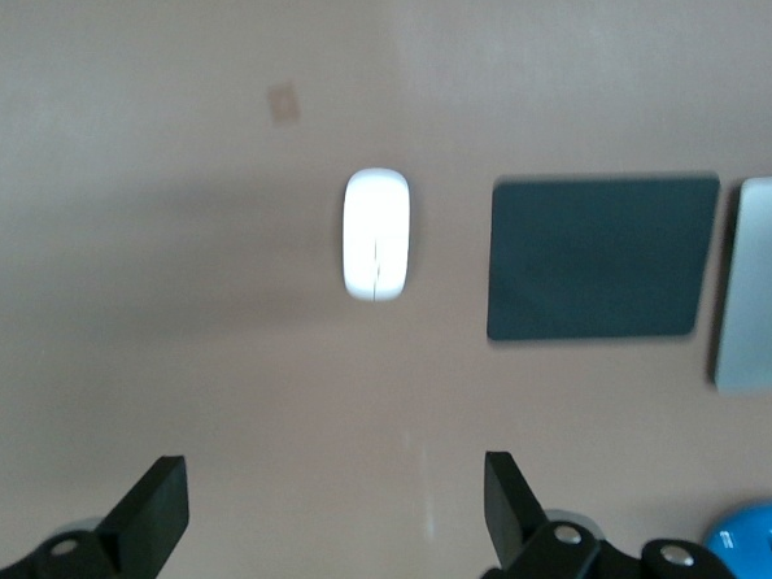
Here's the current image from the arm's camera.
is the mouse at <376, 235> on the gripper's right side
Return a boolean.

true

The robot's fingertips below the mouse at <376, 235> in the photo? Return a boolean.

True.

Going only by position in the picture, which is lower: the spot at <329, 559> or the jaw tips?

The spot at <329, 559> is lower in the picture.

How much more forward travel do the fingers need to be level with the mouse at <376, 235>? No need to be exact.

The mouse at <376, 235>: 29 cm.

